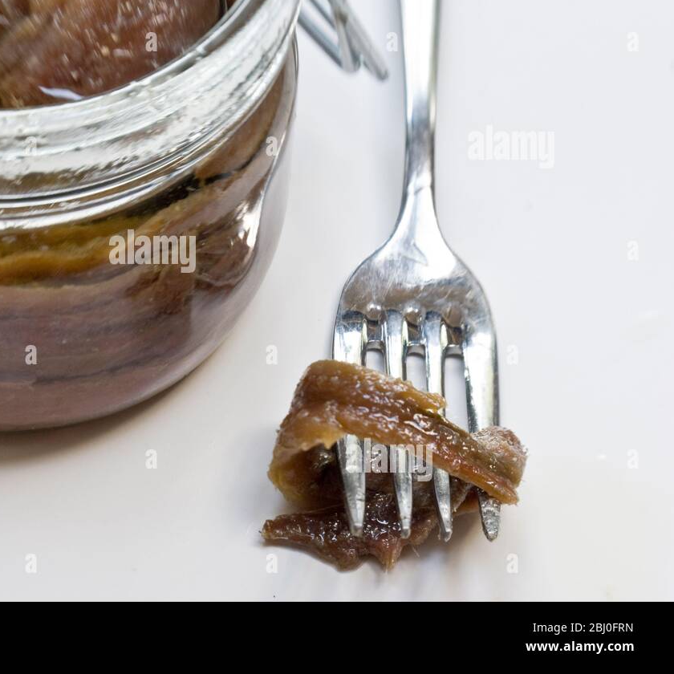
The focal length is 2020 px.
distance from camera to the brown fish fillet at (381, 424), in centimetres? Format: JSON -> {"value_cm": 26.1}
what depth is the fork tine at (399, 452) at
Measure in centimetres. Format: JSON -> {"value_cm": 26.7}
What distance separates the fork tine at (399, 452) from point (16, 230), in centimetres? Format: JSON -> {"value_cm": 6.0}
How far from the camera would you say point (52, 322) is, in centimetres? Format: JSON -> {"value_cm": 25.4}
Work out how far point (168, 35) is from the camera's viewpoint. Measure in centimetres. Format: JSON -> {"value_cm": 25.9}
Does point (16, 230) sit beyond the 40 centimetres mark from the camera? Format: JSON -> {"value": false}
